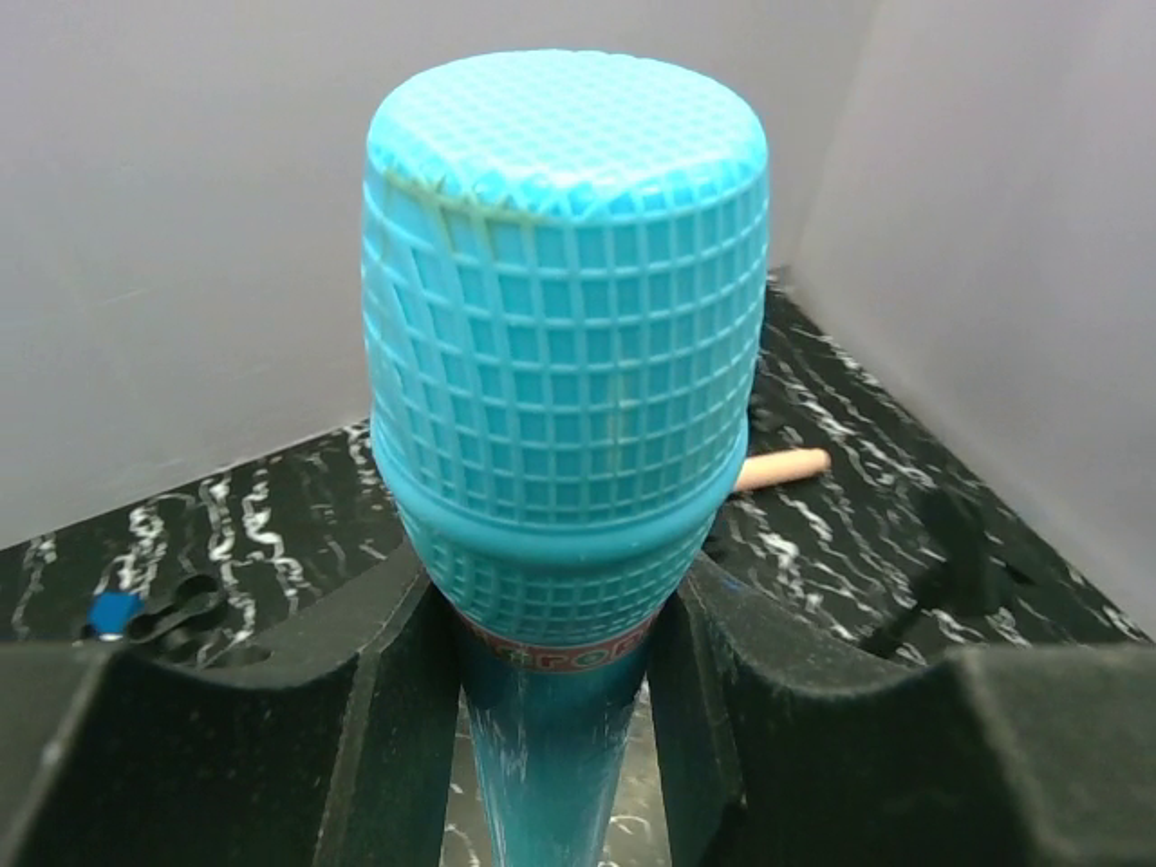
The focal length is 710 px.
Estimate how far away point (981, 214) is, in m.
0.70
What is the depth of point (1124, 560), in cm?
69.4
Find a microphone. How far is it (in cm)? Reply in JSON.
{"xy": [568, 212], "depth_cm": 5.5}
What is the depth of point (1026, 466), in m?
0.75
